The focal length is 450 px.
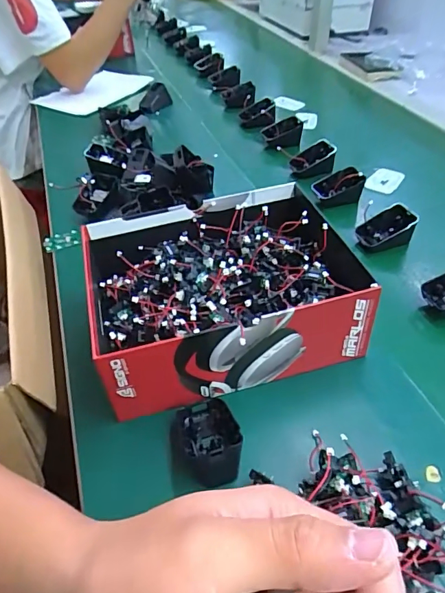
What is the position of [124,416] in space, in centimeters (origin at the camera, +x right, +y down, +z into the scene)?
(-8.5, 10.4, 39.0)

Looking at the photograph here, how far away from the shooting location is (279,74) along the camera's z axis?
3.673 feet

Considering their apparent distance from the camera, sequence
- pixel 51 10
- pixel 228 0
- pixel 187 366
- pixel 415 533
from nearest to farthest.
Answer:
pixel 415 533 → pixel 187 366 → pixel 51 10 → pixel 228 0

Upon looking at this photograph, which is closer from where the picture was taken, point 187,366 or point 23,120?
point 187,366

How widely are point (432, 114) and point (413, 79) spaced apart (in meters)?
0.086

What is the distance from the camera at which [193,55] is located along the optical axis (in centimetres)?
101.6

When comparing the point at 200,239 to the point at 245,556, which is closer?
the point at 245,556

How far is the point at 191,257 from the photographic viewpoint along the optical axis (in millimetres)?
469

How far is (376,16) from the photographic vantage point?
113.7 centimetres

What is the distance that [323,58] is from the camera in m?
1.025

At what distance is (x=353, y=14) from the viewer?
42.84 inches

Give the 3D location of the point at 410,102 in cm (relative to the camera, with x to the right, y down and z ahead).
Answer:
(36.5, -37.7, 87.0)

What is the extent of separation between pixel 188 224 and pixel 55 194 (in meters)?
0.304

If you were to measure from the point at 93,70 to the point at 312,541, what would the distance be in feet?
3.575

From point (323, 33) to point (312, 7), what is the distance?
2.54 inches

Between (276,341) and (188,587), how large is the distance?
247 millimetres

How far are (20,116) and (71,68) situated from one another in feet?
0.514

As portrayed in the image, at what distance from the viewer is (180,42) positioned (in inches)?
44.30

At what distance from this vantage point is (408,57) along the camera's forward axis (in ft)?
3.059

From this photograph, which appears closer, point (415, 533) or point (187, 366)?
point (415, 533)

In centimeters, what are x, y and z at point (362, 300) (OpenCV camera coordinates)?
(11.6, 0.4, 37.0)

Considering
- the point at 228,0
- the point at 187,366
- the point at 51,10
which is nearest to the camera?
the point at 187,366

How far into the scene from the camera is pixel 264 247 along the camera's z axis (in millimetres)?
456
